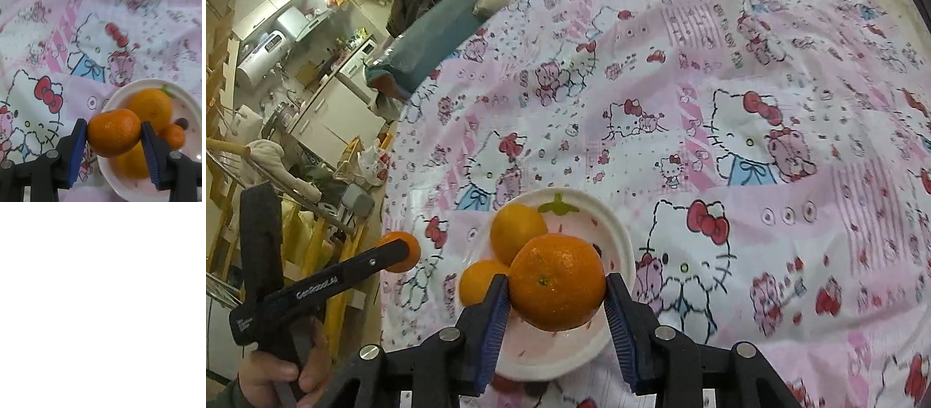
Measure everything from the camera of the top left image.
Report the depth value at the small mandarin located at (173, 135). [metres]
Approx. 0.206 m.
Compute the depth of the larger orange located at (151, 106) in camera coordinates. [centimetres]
Approx. 19.4 cm.
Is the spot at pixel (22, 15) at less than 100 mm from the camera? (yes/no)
No.
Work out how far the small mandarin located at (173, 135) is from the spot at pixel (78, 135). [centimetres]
Approx. 16.2 cm.
